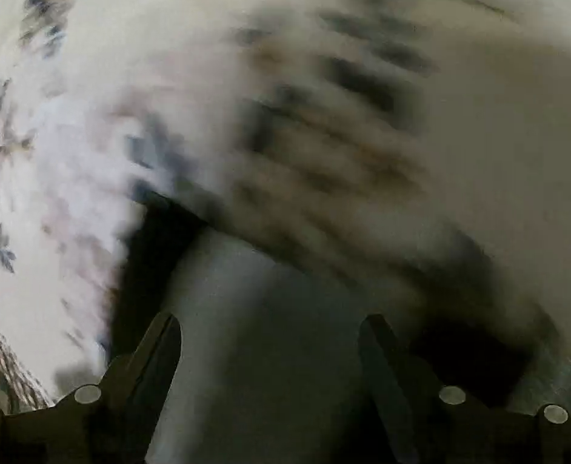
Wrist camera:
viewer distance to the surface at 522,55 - 14.5 centimetres.
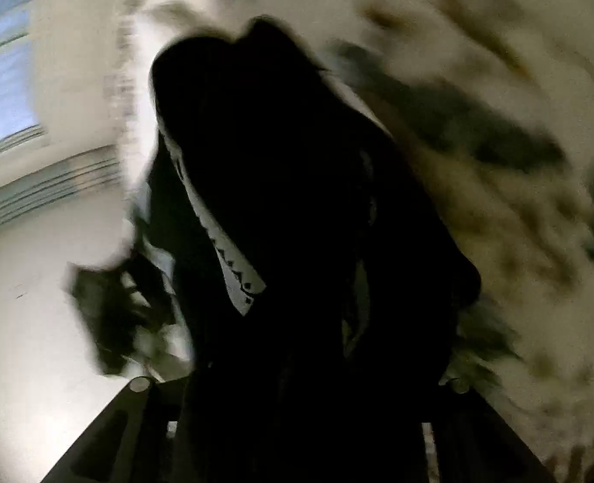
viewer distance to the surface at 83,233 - 124.0 centimetres.
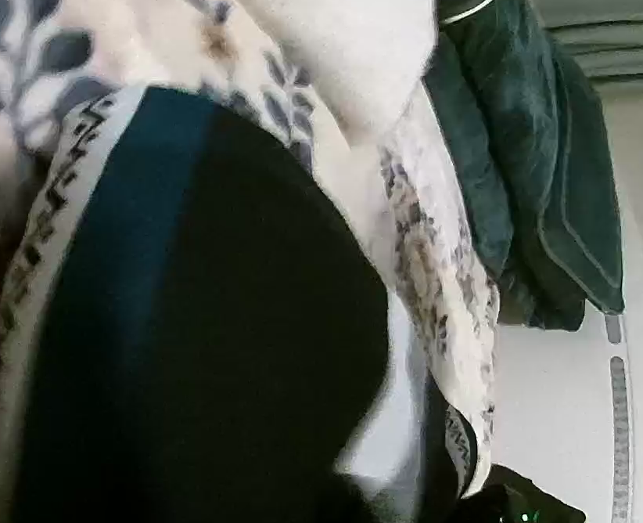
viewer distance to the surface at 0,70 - 9.9 centimetres.
